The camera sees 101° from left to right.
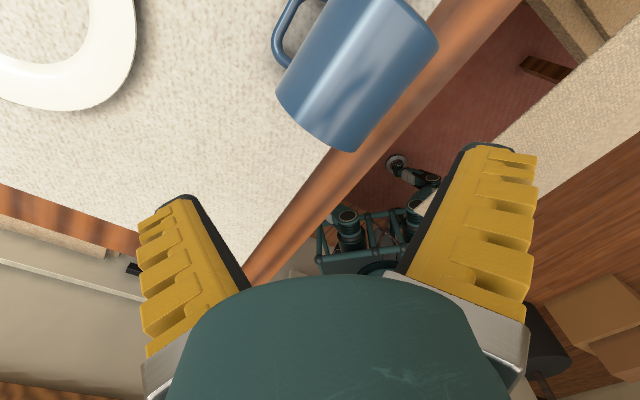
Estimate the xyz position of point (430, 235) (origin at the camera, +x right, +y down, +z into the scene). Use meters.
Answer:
(0.030, 0.010, 0.071)

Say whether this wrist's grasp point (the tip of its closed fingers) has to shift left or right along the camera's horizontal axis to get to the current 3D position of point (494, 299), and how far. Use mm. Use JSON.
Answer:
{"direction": "right", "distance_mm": 33}

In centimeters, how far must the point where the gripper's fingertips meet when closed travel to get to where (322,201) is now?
23.9

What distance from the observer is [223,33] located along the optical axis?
0.230m

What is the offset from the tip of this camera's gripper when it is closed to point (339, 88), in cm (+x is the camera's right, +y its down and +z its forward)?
(1.1, -7.7, 6.5)

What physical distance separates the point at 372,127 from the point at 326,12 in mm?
86

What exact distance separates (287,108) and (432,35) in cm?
10.8

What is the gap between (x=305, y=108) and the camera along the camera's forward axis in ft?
0.640

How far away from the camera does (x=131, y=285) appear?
0.827m

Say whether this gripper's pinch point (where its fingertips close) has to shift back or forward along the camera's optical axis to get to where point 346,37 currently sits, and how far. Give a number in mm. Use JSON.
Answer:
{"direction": "forward", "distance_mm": 52}

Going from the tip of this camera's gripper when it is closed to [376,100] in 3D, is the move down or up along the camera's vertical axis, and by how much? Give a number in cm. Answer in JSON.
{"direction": "up", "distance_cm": 7.2}

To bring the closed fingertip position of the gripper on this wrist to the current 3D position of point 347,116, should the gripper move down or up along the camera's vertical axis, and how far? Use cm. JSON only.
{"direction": "up", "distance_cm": 6.1}

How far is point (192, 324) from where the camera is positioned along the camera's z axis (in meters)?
0.063

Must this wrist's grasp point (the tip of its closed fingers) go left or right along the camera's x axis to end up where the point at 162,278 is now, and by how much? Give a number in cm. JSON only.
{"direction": "left", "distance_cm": 4.9}

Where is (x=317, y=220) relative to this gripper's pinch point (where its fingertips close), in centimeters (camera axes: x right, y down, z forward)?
(-0.6, 3.0, 26.1)

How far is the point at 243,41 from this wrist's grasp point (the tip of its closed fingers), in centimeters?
19.5

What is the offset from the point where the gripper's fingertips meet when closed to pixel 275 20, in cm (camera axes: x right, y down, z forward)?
(-4.0, -15.2, 10.6)

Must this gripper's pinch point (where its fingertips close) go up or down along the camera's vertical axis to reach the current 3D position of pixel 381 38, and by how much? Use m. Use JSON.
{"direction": "up", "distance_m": 0.101}

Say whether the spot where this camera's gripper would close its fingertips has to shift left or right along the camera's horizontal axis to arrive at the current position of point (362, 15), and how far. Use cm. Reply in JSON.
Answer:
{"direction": "right", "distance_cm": 2.4}
